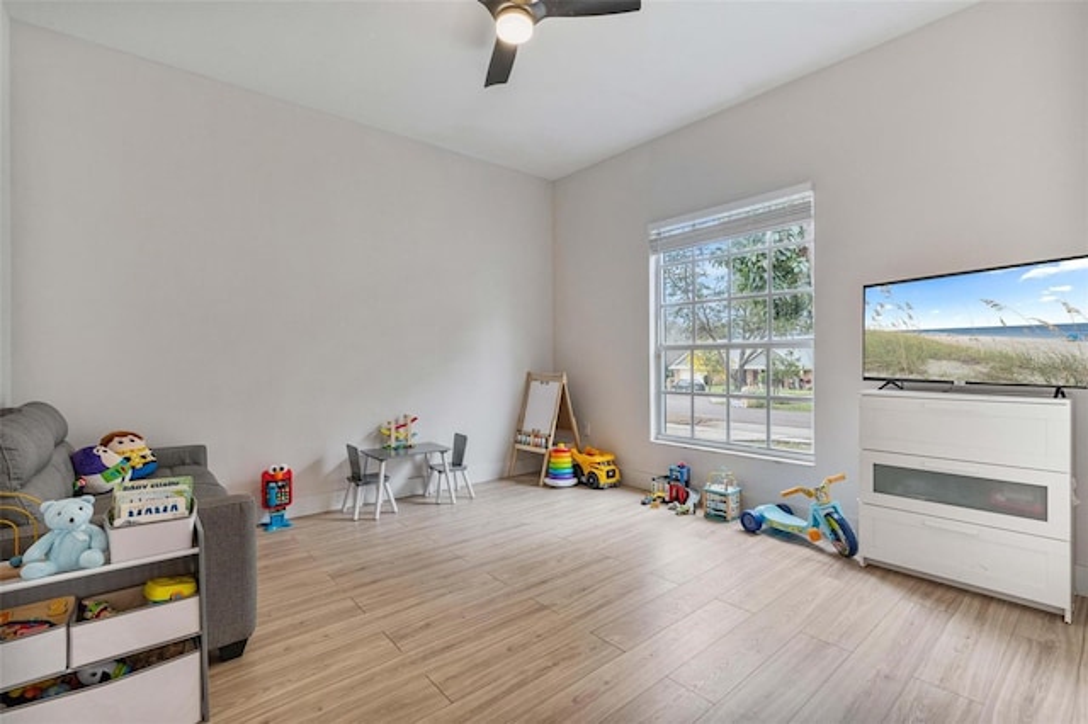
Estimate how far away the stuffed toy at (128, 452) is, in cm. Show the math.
Opposite edges: (112, 431), (152, 475)
True span ≈ 33.2 cm
Span in the image = √((152 − 112)² + (475 − 431)²) = 59 px
Focal length ≈ 500 px
Distance = focal length × true span ÷ span in the image = 500 × 33.2 ÷ 59 = 281.4 cm
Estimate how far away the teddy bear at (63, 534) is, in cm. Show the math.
Opposite edges: (10, 561), (108, 543)
True span ≈ 29.5 cm
Span in the image = √((108 − 10)² + (561 − 543)²) = 100 px
Distance = focal length × true span ÷ span in the image = 500 × 29.5 ÷ 100 = 147.5 cm
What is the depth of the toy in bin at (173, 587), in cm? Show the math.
Opposite edges: (143, 593), (197, 584)
True span ≈ 17.8 cm
Span in the image = √((197 − 143)² + (593 − 584)²) = 55 px
Distance = focal length × true span ÷ span in the image = 500 × 17.8 ÷ 55 = 161.8 cm
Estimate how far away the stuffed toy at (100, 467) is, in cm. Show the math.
Opposite edges: (72, 467), (131, 467)
True span ≈ 31.2 cm
Span in the image = 131 − 72 = 59 px
Distance = focal length × true span ÷ span in the image = 500 × 31.2 ÷ 59 = 264.4 cm
